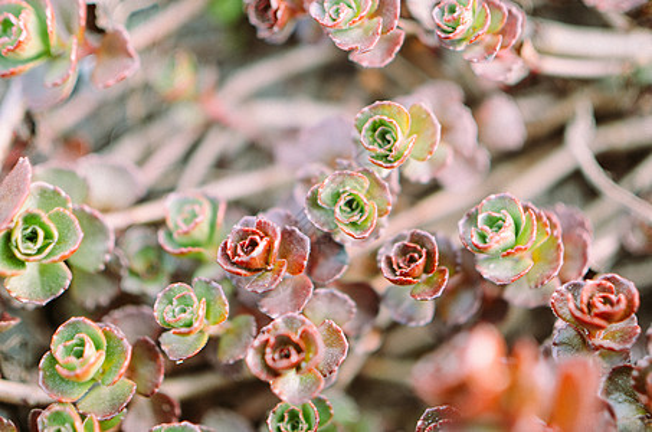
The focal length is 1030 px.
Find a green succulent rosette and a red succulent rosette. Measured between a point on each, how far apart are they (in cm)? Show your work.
Green succulent rosette: pixel (88, 367), depth ~ 18.5 cm
Red succulent rosette: pixel (297, 356), depth ~ 18.3 cm
Difference across the image ~ 3.8 cm
Depth difference = 18.5 - 18.3 = 0.2 cm
Distance = sqrt(difference across the image**2 + depth difference**2) = sqrt(3.8**2 + 0.2**2) = 3.8 cm
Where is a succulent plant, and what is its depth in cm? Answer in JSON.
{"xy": [513, 241], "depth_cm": 18.8}
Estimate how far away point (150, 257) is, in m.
0.218
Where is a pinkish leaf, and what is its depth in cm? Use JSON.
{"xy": [114, 58], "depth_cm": 21.3}
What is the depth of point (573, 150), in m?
0.242
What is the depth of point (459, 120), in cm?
21.9
